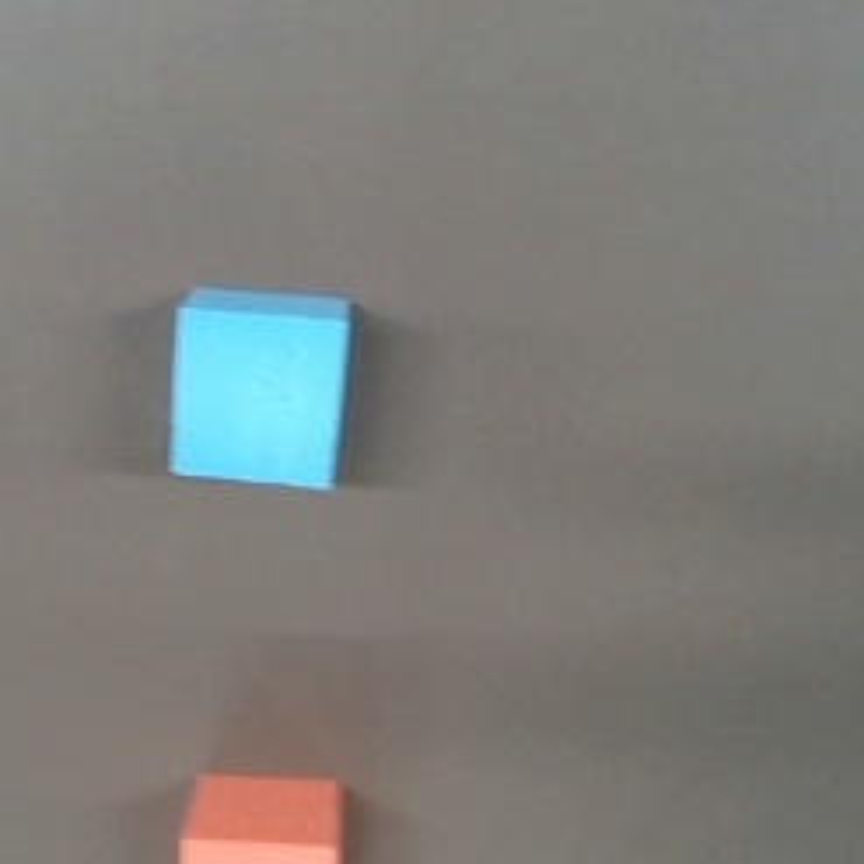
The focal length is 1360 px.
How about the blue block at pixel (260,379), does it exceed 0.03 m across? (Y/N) Y
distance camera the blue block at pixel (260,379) 0.483 m
